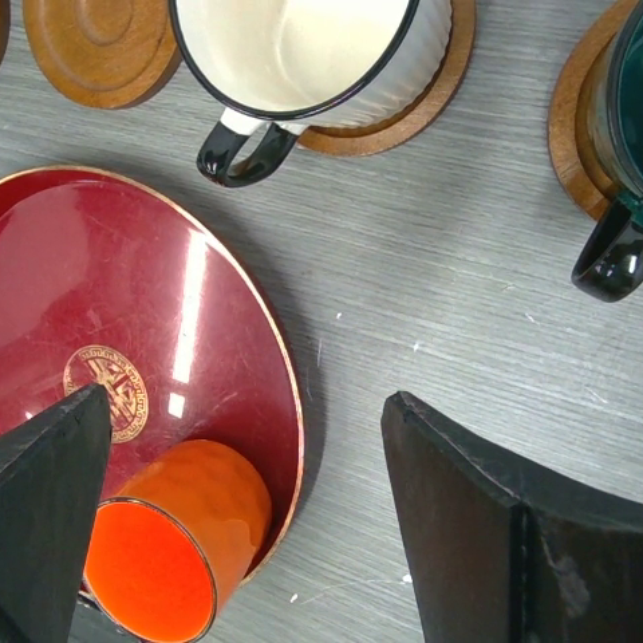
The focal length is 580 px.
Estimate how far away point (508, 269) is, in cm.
27.7
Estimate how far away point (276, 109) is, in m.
0.20
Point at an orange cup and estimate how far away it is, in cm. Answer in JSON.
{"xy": [182, 523], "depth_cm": 28.7}
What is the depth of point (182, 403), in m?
0.37
